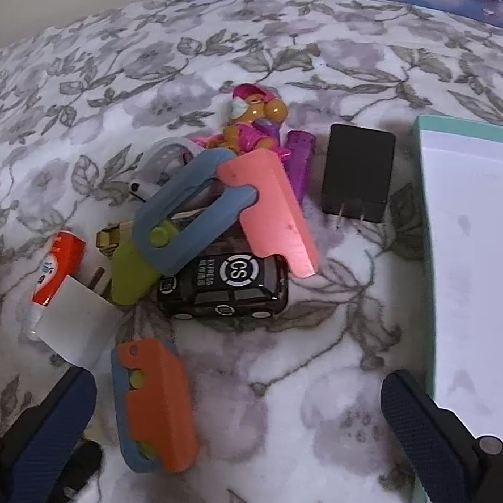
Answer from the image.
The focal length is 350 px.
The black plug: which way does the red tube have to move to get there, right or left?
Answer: right
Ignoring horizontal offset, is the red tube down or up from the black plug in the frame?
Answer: down
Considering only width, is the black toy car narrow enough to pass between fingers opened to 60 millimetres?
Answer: yes
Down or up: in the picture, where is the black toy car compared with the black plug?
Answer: down
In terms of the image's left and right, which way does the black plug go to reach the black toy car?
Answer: left
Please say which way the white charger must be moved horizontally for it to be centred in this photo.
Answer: right
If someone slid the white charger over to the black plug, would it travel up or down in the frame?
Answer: up
